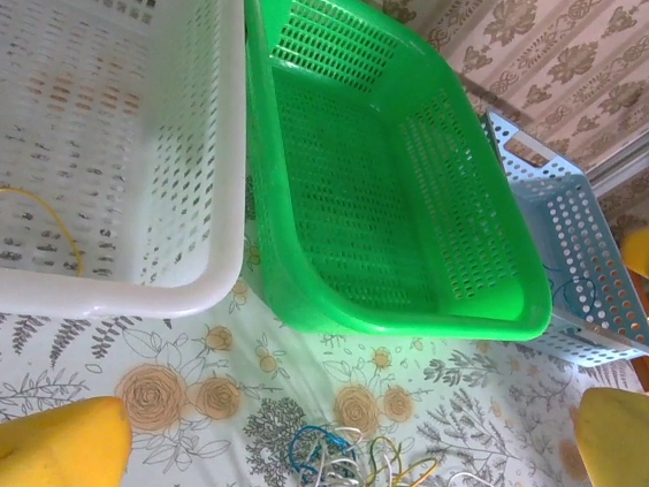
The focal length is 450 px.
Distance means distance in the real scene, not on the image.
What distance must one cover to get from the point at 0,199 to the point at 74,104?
100 millimetres

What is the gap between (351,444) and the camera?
1.033ft

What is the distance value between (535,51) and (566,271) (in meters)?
0.306

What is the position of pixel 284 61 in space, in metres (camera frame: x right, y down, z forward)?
(-0.043, -0.200, 0.497)

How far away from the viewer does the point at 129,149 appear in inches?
13.47

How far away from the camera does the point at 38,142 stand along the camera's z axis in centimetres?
30.8

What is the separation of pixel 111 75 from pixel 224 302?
21.1cm

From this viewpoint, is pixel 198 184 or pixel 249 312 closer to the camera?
pixel 198 184

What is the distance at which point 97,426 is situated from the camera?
8.6 centimetres

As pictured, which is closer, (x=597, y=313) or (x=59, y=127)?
(x=59, y=127)

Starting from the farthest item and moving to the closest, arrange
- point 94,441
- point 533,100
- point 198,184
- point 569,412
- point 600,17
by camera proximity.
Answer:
point 533,100
point 600,17
point 569,412
point 198,184
point 94,441

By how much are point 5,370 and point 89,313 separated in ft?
0.353

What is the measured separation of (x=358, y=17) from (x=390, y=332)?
0.367m

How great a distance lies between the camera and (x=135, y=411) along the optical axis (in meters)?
0.258

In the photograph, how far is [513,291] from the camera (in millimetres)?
391

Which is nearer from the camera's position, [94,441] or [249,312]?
[94,441]

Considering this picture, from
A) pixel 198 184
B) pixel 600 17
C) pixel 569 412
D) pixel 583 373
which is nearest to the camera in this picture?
pixel 198 184

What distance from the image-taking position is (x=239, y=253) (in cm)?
22.3

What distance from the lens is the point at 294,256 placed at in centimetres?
25.2

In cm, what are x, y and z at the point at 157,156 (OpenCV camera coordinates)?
(-12.3, -6.4, 33.6)

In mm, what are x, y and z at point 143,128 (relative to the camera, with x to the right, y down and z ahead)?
(-142, -90, 358)

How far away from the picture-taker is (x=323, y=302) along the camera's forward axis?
246 mm

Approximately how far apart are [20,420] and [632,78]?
83.9cm
